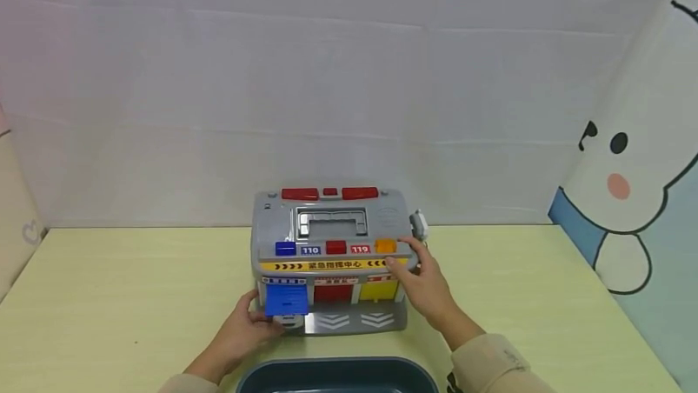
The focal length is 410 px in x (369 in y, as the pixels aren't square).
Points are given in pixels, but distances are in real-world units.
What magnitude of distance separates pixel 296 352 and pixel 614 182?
58.9cm

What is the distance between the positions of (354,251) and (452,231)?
0.353 metres

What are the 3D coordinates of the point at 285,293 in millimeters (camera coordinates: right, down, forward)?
(-85, 142, 538)

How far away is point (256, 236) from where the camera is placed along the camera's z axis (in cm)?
58.3

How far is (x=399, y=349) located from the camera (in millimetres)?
598

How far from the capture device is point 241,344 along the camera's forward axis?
50.2 cm

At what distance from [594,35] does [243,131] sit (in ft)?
1.857

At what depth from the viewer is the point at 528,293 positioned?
72.8 centimetres

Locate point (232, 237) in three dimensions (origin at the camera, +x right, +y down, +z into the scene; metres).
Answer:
(-0.223, 0.086, 0.771)

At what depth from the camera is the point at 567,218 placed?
82.0 centimetres

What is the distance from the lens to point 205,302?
2.116 ft

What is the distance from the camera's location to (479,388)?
44.2 centimetres

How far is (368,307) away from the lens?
2.085 ft

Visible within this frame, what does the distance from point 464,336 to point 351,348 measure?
178 millimetres

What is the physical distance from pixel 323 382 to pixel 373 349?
0.338ft

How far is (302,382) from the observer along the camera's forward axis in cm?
51.9

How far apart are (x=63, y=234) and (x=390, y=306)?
0.600 m

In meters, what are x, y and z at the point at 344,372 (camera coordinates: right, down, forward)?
(-0.006, 0.251, 0.521)
